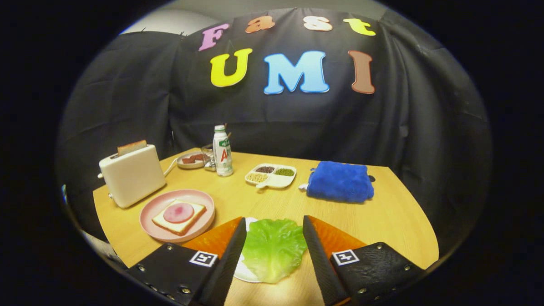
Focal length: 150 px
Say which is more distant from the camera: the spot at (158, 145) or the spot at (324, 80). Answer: the spot at (158, 145)
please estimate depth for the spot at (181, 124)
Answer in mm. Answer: about 937 mm
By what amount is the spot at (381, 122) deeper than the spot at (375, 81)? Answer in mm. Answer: about 73 mm
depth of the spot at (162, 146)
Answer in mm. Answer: about 814 mm
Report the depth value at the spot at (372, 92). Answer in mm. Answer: about 506 mm
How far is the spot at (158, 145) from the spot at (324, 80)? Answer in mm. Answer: about 1061 mm
